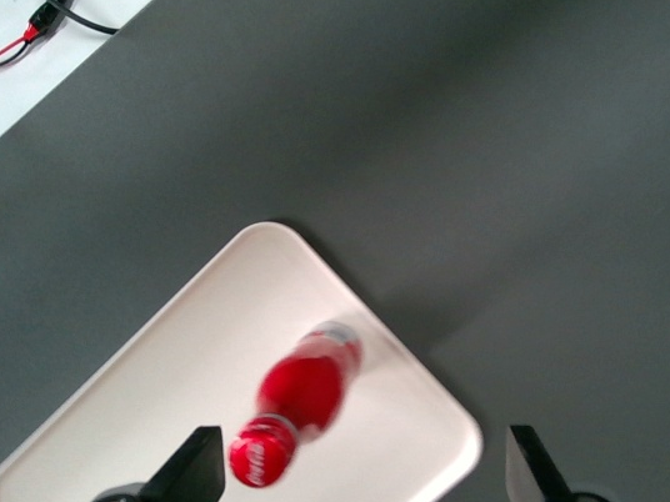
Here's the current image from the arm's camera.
Can you confirm the jaws are lined up with the bottle at (300,393) to within 0.03m? (Y/N)
N
Suppose you drive the end effector forward by 0.06m. Would you still come up short of the bottle at (300,393)? (Y/N)
Y
